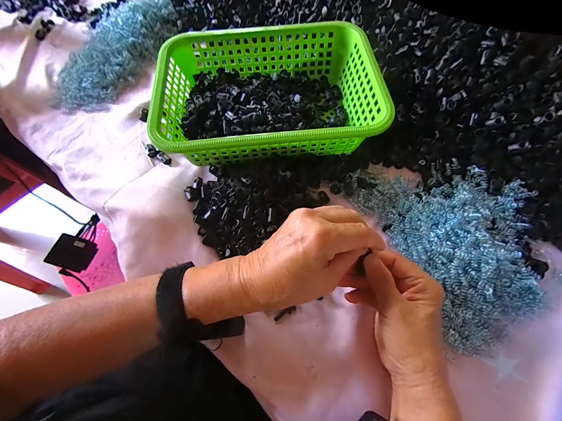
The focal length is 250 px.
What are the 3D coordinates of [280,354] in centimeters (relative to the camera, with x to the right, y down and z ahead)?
(-0.1, 15.4, 27.2)

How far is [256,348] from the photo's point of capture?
27.2 centimetres

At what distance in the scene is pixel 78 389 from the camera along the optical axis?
28.0cm

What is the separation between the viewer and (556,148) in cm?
31.5

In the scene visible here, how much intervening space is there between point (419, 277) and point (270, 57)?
1.262ft

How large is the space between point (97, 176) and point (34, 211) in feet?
2.65

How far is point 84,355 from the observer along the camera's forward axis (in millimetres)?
206

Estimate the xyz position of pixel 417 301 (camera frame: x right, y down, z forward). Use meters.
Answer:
(0.127, 0.085, 0.235)

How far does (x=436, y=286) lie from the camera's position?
24.0cm

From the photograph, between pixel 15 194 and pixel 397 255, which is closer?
pixel 397 255

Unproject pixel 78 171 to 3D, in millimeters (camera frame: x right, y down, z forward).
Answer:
(-296, -58, 371)

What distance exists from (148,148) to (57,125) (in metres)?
0.17

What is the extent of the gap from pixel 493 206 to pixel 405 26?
27.8 cm

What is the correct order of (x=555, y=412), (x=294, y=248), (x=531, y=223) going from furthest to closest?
1. (x=531, y=223)
2. (x=555, y=412)
3. (x=294, y=248)

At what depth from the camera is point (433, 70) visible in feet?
1.15

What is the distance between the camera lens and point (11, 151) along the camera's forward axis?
0.53 metres

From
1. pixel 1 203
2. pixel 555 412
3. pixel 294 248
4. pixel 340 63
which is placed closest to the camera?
pixel 294 248

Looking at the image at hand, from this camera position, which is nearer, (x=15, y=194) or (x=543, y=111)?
(x=543, y=111)

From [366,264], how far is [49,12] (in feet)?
2.68

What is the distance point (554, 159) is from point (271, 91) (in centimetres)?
38.2

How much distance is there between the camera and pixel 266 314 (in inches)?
11.46

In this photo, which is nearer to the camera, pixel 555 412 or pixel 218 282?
pixel 218 282

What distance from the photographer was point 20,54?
1.624 ft
